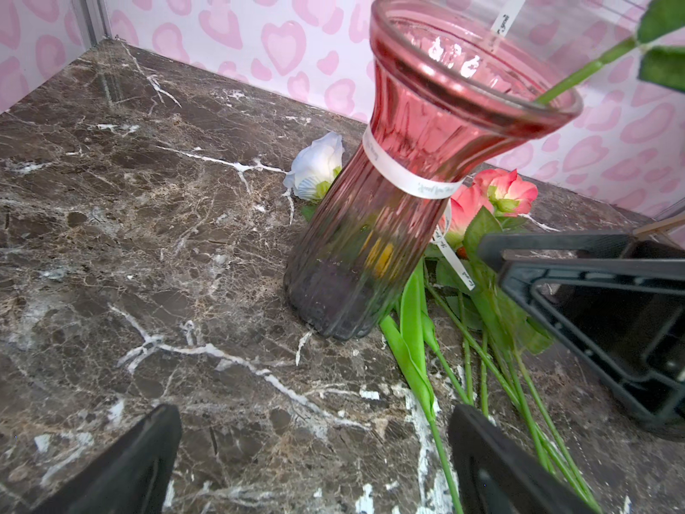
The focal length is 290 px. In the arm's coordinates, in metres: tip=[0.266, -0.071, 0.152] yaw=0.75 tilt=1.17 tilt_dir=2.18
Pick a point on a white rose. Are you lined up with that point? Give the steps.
White rose: pixel (319, 161)
Spot straight below the gripper: (251, 463)
Offset right in the image ~ 0.027 m
Offset up in the image ~ 0.244 m
Image right, in the arm's axes = (cos(yaw), sin(yaw)) = (cos(0.75), sin(0.75)) = (0.732, 0.682)
Image up, in the arm's axes = (-sin(yaw), cos(yaw)) = (-0.682, 0.732)
Move = offset right * image right + offset up * image up = 0.027 * (0.732, 0.682) + 0.244 * (-0.682, 0.732) = (-0.147, 0.197) m
Goal = tip + move = (0.266, -0.071) + (-0.147, 0.197) = (0.119, 0.126) m
Distance to move = sqrt((-0.147)**2 + 0.197**2) = 0.246 m
Lined up (within 0.02 m)? 0.246 >= 0.02, so no
